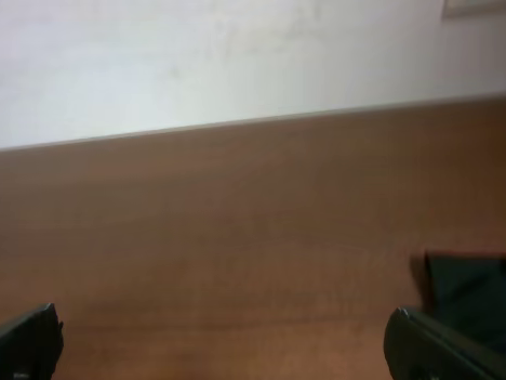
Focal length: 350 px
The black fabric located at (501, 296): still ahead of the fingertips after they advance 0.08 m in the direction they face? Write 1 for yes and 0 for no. 1
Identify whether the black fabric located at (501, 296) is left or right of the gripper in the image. right
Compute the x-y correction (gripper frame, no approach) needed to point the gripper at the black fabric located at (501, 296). right by 0.211 m, down by 0.110 m
